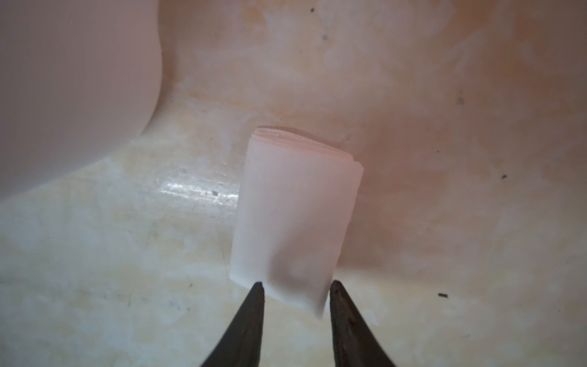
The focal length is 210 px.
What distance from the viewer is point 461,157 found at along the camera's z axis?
93 millimetres

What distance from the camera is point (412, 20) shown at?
7.7 centimetres

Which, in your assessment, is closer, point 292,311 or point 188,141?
point 188,141

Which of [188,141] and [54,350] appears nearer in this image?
[188,141]

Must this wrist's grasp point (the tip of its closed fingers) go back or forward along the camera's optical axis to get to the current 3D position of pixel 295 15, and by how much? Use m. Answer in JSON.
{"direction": "back", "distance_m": 0.018}

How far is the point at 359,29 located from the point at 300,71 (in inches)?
1.01

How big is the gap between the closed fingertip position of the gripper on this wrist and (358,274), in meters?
0.038

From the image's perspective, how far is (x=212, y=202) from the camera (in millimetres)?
101

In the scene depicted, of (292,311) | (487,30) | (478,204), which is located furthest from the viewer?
(292,311)

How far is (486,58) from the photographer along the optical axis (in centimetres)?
8.1

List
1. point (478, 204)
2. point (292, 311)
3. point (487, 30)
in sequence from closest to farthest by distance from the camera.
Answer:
1. point (487, 30)
2. point (478, 204)
3. point (292, 311)

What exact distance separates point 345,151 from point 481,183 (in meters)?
0.066

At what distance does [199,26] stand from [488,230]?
0.513 ft

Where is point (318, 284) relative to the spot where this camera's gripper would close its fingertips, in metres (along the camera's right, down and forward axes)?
(0.011, 0.000, 0.008)

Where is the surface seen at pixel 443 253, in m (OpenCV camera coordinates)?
(0.078, 0.037, 0.108)

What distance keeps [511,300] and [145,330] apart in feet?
0.715

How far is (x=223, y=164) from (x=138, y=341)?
0.422 ft

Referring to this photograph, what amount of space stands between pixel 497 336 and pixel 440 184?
0.107 meters

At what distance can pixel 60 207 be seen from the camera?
0.103m

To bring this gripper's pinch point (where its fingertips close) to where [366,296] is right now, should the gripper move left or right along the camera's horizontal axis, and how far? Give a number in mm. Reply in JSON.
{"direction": "right", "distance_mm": 40}

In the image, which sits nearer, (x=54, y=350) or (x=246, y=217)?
(x=246, y=217)

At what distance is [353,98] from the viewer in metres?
0.086

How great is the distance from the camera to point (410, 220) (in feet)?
0.335

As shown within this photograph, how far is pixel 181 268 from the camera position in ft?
0.373

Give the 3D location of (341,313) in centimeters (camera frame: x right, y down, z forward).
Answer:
(1.7, 4.6, 7.5)

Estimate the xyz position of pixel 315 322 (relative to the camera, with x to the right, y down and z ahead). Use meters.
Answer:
(0.013, 0.082, 0.124)

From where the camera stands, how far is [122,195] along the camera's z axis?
3.97 inches
